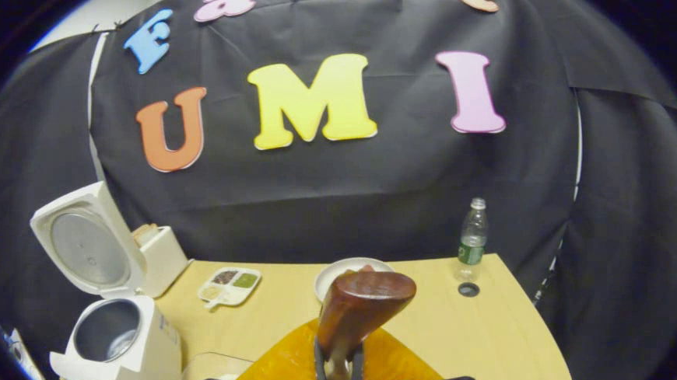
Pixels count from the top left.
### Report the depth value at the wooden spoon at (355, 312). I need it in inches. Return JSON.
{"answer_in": 2.7}

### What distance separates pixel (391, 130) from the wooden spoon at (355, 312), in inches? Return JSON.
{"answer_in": 26.5}

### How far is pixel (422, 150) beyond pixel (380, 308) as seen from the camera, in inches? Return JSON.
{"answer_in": 24.1}

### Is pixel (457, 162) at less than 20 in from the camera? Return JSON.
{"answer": false}

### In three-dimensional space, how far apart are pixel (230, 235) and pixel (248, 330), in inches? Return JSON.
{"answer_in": 16.7}

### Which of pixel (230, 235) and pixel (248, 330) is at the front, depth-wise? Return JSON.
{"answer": "pixel (248, 330)"}

